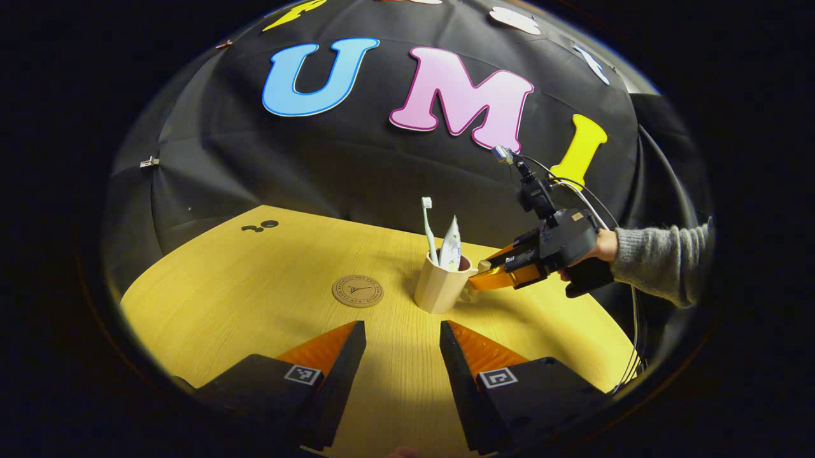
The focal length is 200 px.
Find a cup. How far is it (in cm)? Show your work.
Position in the image: (440, 287)
Endpoints: (419, 276), (462, 288)
Apparent size = √((462 − 419)² + (288 − 276)²) = 45 px
True size ≈ 6.8 cm
Depth = focal length × true size ÷ apparent size = 200 × 6.8 ÷ 45 = 30.2 cm
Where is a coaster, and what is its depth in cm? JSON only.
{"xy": [358, 291], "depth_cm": 32.8}
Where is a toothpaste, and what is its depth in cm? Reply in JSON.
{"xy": [451, 245], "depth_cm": 29.4}
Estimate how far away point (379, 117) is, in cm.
42.1
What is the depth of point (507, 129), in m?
0.42
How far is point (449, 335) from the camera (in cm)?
12.4
